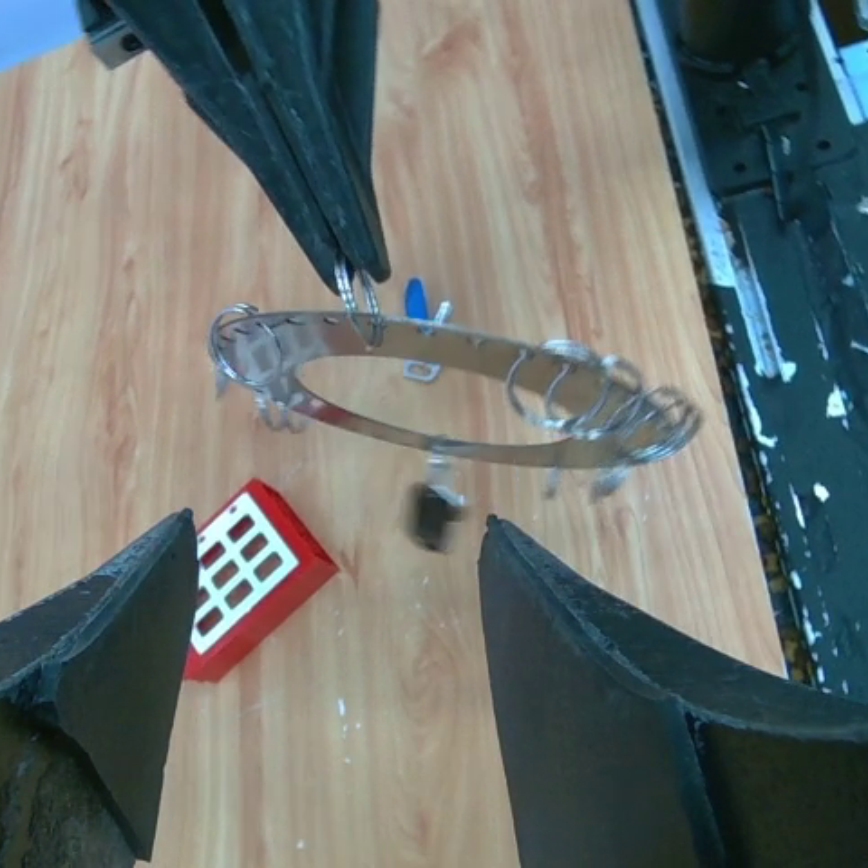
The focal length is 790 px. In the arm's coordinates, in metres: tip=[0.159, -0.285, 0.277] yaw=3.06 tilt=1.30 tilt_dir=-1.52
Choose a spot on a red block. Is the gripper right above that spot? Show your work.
Red block: pixel (264, 565)
Where the gripper would land: (569, 667)
Gap right in the image ≈ -0.147 m
Gap up in the image ≈ 0.053 m
Image right, in the arm's axes = (cos(yaw), sin(yaw)) = (cos(3.06), sin(3.06)) = (-0.997, 0.082)
Image up, in the arm's axes = (-sin(yaw), cos(yaw)) = (-0.082, -0.997)
Move = gap right × image right + gap up × image up = -0.147 × (-0.997, 0.082) + 0.053 × (-0.082, -0.997) = (0.142, -0.065) m
New position = tip + move = (0.159, -0.285) + (0.142, -0.065) = (0.301, -0.350) m
Distance to move = √(0.142² + (-0.065)²) = 0.156 m
Lined up (within 0.02 m)? 0.156 ≥ 0.02, so no
